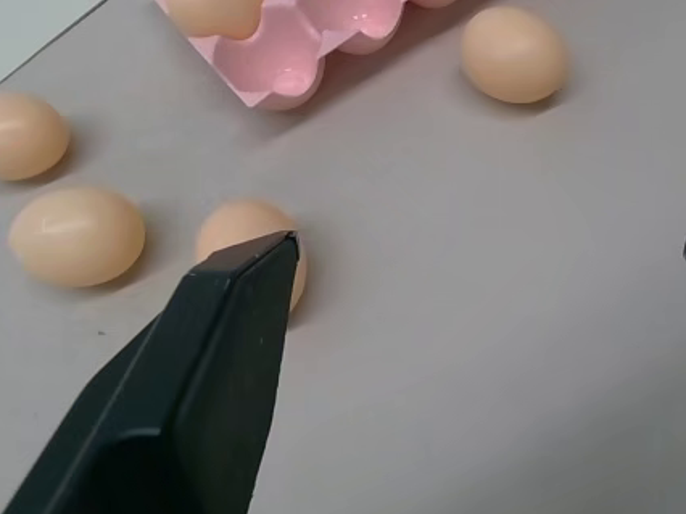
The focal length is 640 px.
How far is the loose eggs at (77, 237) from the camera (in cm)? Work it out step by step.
Physical span: about 3.8 cm
Edges: (77, 187), (77, 287)
Span in the image = 287 - 187 = 100 px
Distance = focal length * physical span / span in the image = 640 * 3.8 / 100 = 24.3 cm
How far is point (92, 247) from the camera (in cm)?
23.3
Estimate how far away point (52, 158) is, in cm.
28.1
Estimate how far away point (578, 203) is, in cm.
24.4
